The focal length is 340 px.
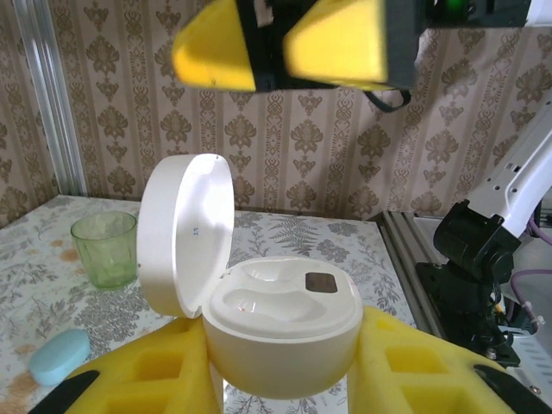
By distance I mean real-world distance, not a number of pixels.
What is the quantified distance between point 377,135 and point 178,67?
58.1 cm

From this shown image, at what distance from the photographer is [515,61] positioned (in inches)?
24.51

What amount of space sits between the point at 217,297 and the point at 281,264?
0.03m

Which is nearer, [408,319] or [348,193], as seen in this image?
[408,319]

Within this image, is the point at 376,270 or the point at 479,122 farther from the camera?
the point at 479,122

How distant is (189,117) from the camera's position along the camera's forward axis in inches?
27.95

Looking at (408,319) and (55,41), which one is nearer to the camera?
(408,319)

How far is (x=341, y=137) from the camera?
70.4cm

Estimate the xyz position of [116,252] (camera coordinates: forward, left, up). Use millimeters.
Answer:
(447, 217, -60)

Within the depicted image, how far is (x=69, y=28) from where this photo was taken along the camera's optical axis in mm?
654

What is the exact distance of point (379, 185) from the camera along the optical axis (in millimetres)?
742

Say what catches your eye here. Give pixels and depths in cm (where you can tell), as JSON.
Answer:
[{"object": "light blue pebble", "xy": [59, 355], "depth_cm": 34.6}, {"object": "white charging case", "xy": [285, 332], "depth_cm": 6.6}, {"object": "green glass", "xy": [105, 249]}]

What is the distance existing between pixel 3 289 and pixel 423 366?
580 millimetres

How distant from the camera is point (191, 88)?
0.69 meters

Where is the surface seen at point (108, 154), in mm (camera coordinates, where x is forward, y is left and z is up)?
(762, 390, 120)

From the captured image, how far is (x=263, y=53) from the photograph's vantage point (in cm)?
22.2

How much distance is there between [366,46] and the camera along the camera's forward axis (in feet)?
0.42

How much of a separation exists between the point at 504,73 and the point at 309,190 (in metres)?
0.44
